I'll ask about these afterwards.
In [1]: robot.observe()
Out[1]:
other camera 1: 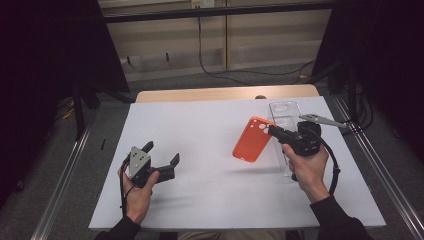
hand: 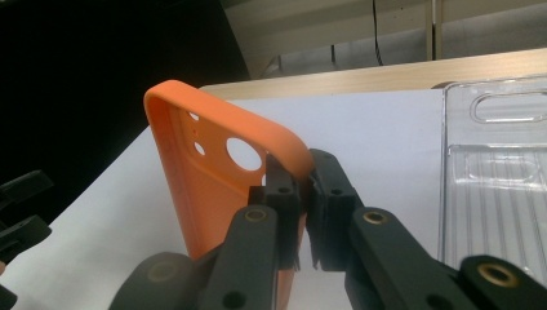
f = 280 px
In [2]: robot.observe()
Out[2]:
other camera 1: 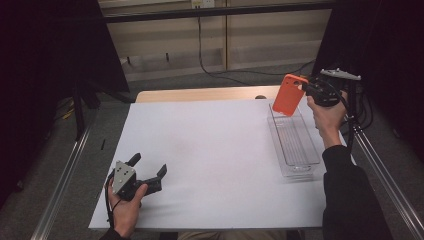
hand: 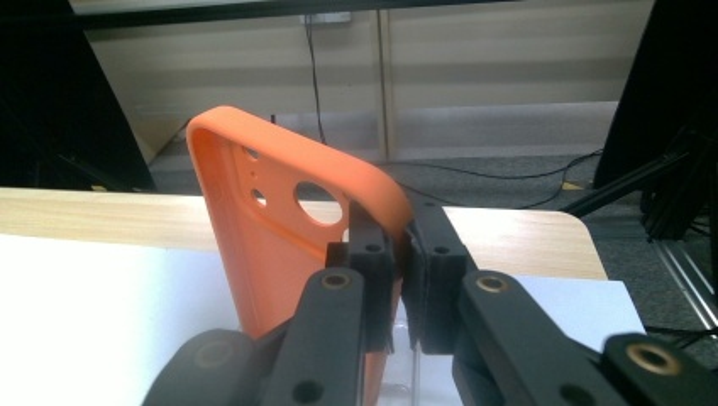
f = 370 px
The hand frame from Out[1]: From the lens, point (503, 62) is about 36.5 cm away.
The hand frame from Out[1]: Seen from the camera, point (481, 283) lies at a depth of 4.9 cm.
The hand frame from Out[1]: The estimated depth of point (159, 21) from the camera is 138.9 cm.
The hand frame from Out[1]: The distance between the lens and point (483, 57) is 38.8 cm.
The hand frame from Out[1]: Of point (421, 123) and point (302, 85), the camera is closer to point (421, 123).
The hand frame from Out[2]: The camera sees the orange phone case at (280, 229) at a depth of 14.6 cm.
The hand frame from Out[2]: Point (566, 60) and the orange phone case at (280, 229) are 139.6 cm apart.
